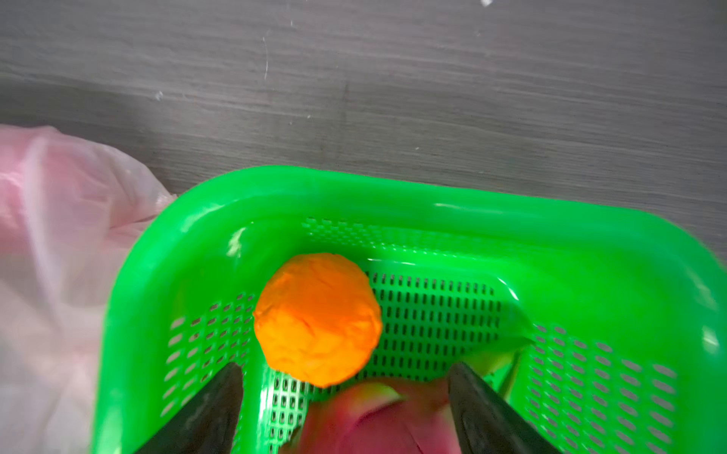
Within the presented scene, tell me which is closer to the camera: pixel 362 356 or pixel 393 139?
pixel 362 356

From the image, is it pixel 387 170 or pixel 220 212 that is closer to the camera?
pixel 220 212

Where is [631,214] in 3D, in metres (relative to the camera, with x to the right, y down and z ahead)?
(0.123, -0.006, 0.111)

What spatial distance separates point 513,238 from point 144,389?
0.170 metres

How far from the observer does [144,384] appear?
105 millimetres

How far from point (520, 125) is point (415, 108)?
8.5 centimetres

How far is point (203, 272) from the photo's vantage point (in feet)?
0.397

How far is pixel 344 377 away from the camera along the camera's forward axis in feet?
0.457

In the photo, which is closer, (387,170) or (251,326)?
(251,326)

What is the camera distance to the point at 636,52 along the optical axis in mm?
205

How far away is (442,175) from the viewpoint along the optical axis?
20.1 centimetres

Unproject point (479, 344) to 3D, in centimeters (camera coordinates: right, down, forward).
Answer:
(9.8, 8.3, 19.5)

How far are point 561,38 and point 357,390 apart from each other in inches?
11.41

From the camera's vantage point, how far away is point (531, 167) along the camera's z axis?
202 mm

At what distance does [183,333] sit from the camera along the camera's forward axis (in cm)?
12.2

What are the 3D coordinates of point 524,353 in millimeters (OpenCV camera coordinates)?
(130, 88, 191)

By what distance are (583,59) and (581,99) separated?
0.031 meters

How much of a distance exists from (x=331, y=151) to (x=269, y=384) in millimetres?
169

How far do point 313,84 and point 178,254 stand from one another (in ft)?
0.505

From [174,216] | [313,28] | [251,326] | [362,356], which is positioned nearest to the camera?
[174,216]

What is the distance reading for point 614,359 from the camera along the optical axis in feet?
0.467

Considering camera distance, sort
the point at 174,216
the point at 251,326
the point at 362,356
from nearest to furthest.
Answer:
1. the point at 174,216
2. the point at 362,356
3. the point at 251,326

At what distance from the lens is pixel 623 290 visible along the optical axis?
13.0 cm
